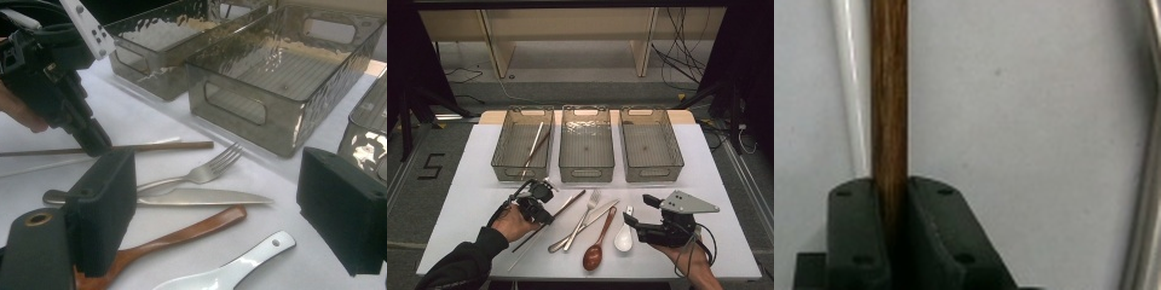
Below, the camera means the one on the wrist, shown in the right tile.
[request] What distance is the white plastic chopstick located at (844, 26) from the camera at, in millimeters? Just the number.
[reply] 116
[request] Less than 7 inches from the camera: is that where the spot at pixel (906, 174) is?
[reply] yes
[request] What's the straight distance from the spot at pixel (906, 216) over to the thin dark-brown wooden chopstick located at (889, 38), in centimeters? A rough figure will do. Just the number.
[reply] 4
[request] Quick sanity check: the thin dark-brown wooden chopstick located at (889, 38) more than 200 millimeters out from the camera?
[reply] no
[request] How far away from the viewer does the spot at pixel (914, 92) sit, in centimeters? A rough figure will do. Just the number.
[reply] 12
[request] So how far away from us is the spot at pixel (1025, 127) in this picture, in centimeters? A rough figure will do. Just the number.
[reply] 13
